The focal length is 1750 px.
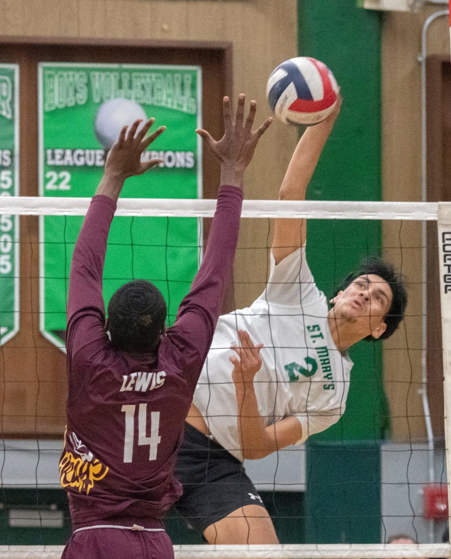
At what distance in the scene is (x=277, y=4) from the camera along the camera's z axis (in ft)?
44.2

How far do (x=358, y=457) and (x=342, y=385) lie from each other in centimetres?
469

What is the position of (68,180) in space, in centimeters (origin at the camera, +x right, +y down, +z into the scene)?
(-119, -75, 1335)

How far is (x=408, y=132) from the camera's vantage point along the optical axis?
541 inches

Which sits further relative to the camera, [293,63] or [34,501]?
[34,501]

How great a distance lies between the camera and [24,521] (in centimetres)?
1304

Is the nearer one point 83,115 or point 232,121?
point 232,121

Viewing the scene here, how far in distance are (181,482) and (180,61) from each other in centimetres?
570

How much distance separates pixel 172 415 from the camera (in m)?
5.72

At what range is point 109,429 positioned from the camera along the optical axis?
18.3 feet

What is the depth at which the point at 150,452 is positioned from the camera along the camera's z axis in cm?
565

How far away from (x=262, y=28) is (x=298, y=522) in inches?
149

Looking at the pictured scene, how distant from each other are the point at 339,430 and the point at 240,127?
284 inches

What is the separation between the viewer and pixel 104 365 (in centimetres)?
553

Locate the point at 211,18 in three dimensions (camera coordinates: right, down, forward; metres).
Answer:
(-0.11, -2.00, 13.42)

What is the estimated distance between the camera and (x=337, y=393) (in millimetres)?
8727

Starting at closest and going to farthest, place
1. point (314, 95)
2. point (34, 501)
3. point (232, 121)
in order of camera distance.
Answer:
point (232, 121), point (314, 95), point (34, 501)

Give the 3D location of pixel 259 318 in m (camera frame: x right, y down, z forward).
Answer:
(0.17, 0.19, 8.78)

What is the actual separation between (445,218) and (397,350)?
219 inches

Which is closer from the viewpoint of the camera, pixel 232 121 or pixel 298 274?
pixel 232 121

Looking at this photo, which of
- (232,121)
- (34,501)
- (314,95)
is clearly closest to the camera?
(232,121)

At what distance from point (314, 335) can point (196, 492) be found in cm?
101

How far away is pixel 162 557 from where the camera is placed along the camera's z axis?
18.7ft
